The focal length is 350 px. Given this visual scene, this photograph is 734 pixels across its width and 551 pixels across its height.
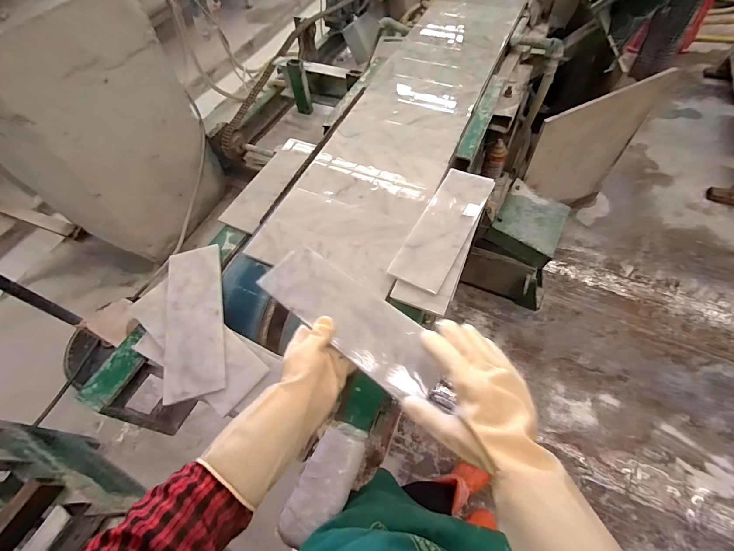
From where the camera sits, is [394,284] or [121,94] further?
[121,94]

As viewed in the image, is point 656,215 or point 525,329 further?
point 656,215

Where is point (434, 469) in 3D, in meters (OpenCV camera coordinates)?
(0.222, 0.635, 1.128)

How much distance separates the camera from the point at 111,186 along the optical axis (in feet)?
4.191

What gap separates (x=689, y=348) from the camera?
4.180ft

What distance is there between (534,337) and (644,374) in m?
0.359

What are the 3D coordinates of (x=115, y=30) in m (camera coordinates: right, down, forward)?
(-0.793, -0.771, 1.088)

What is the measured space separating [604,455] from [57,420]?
181.7 cm

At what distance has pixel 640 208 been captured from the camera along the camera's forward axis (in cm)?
167.0

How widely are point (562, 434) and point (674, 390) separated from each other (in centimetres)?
46.5

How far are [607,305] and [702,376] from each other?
370mm

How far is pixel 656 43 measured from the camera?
1673mm

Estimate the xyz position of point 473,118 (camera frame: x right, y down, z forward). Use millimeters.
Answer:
(274, -402, 884)

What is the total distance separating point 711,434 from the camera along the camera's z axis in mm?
1110

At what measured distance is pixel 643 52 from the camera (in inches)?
67.60

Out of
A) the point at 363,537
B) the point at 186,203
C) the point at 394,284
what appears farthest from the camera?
the point at 186,203

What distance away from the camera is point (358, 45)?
48.84 inches

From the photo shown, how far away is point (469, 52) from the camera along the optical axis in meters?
1.032

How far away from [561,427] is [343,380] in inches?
40.77

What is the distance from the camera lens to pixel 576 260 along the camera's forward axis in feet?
4.928

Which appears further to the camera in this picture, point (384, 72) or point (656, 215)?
point (656, 215)

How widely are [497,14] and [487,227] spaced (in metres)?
0.720

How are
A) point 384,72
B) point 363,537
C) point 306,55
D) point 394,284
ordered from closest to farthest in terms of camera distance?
point 363,537 < point 394,284 < point 384,72 < point 306,55
